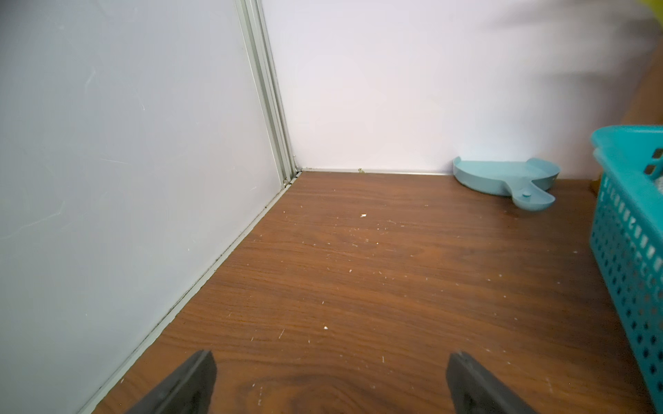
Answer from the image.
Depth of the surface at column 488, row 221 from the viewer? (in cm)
31.1
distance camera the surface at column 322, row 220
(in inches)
14.0
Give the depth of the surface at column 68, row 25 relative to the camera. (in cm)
20.2
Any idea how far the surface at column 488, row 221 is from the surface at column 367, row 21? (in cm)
34.1
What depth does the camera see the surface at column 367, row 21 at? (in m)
0.373
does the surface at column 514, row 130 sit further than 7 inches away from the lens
Yes.
